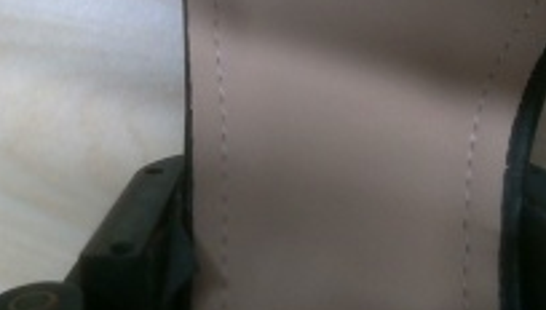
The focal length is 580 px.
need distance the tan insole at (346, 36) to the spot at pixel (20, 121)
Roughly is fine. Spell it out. Four inches
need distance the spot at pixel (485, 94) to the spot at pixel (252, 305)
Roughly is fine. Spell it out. Two inches
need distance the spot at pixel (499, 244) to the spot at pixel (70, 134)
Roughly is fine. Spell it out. Four inches
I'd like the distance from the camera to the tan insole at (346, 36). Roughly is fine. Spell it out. Three inches
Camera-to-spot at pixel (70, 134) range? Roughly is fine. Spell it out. Six inches
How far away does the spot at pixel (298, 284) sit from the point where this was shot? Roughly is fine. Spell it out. Three inches
